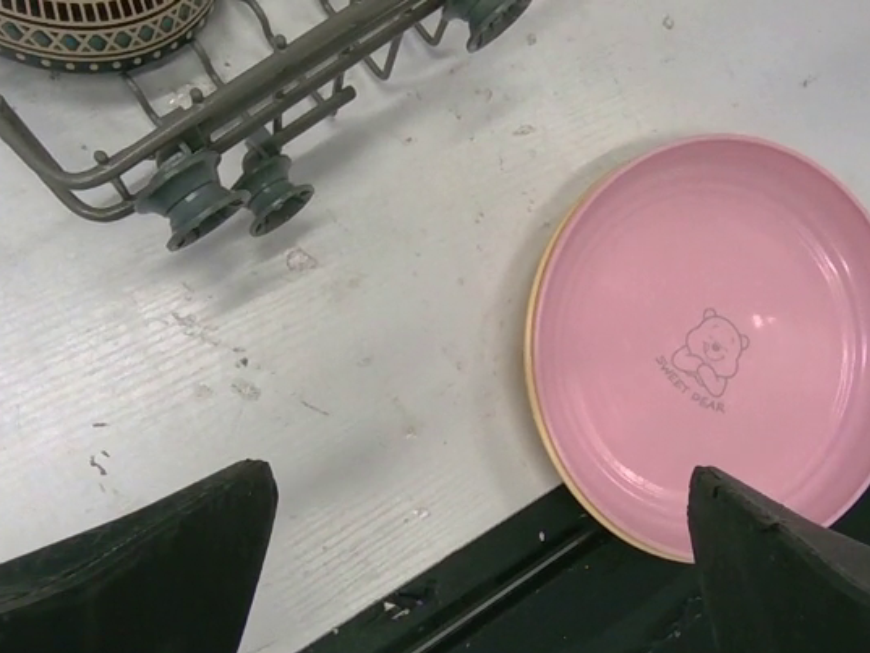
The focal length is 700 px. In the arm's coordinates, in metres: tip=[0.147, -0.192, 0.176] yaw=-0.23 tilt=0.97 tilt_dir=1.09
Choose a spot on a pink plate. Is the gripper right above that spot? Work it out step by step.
Pink plate: at (720, 341)
Where the gripper would land: (363, 449)
Error right in the image ≈ 0.175 m
Error up in the image ≈ 0.054 m
Image right, in the arm's axes = (cos(yaw), sin(yaw)) = (cos(-0.23), sin(-0.23)) = (0.974, -0.228)
Image up, in the arm's axes = (-sin(yaw), cos(yaw)) = (0.228, 0.974)
Move = error right × image right + error up × image up = 0.175 × (0.974, -0.228) + 0.054 × (0.228, 0.974) = (0.183, 0.013) m
Goal = tip + move = (0.147, -0.192) + (0.183, 0.013) = (0.330, -0.179) m
Length of the move = √(0.183² + 0.013²) = 0.183 m
Lined up (within 0.02 m)? 0.183 ≥ 0.02, so no
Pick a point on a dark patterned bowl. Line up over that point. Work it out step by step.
Dark patterned bowl: at (85, 36)
Where the gripper would land: (363, 449)
Error right in the image ≈ -0.104 m
Error up in the image ≈ 0.141 m
Image right, in the arm's axes = (cos(yaw), sin(yaw)) = (cos(-0.23), sin(-0.23)) = (0.974, -0.228)
Image up, in the arm's axes = (-sin(yaw), cos(yaw)) = (0.228, 0.974)
Move = error right × image right + error up × image up = -0.104 × (0.974, -0.228) + 0.141 × (0.228, 0.974) = (-0.069, 0.161) m
Goal = tip + move = (0.147, -0.192) + (-0.069, 0.161) = (0.078, -0.031) m
Length of the move = √((-0.069)² + 0.161²) = 0.175 m
Lined up before the move (within 0.02 m)? 0.175 ≥ 0.02, so no
